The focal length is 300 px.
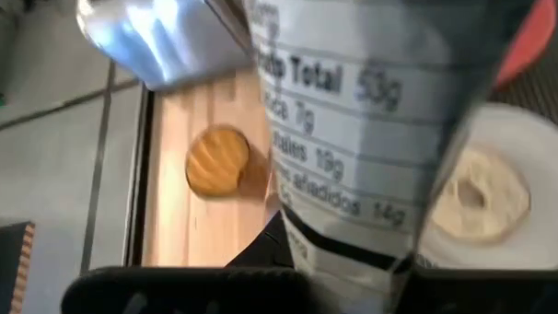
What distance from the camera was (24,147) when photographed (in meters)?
2.43

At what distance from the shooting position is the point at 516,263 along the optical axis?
28.9 cm

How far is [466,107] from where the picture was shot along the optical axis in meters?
0.05

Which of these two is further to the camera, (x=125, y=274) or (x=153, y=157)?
(x=153, y=157)

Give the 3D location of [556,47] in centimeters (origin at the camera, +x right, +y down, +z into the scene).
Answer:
(32.2, -12.7, 34.1)

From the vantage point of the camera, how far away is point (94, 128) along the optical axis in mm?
2133

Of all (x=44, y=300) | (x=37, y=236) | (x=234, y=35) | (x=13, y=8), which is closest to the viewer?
(x=234, y=35)

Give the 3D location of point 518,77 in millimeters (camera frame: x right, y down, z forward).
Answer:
(284, -94, 347)

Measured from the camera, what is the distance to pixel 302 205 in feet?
0.20

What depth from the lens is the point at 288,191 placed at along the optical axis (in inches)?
2.53

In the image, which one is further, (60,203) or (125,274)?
(60,203)

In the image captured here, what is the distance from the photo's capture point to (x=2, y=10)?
300.7 cm

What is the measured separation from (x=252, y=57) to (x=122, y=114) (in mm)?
1879

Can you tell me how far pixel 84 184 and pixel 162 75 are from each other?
1.89m

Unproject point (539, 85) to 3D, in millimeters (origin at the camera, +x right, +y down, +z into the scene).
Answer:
(299, -82, 336)

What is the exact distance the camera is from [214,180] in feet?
1.18

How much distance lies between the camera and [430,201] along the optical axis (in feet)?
0.18

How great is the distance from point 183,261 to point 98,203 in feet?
5.76

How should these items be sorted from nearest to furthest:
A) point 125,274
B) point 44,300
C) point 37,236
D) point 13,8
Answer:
point 125,274, point 44,300, point 37,236, point 13,8

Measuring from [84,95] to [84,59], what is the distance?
367 mm

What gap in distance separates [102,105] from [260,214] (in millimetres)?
2189

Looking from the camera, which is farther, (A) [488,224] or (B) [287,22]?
(A) [488,224]

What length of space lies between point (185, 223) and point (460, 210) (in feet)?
1.27
